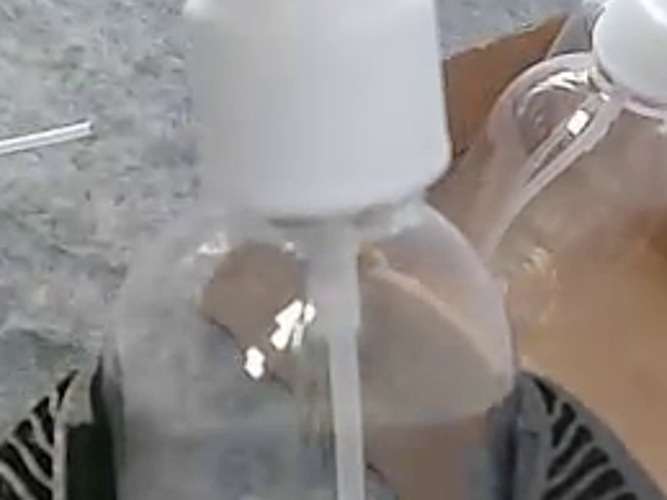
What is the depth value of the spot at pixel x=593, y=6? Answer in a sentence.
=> From the viewpoint of this photo, the spot at pixel x=593, y=6 is 281 mm away.
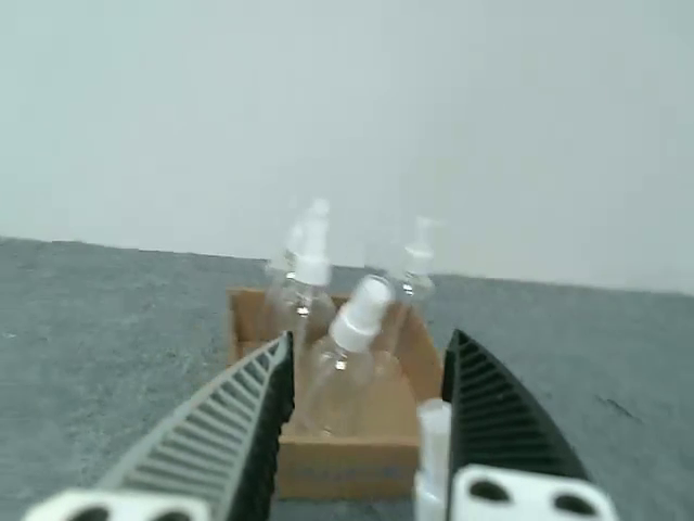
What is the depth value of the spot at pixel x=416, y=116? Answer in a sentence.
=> From the viewpoint of this photo, the spot at pixel x=416, y=116 is 496 mm away.
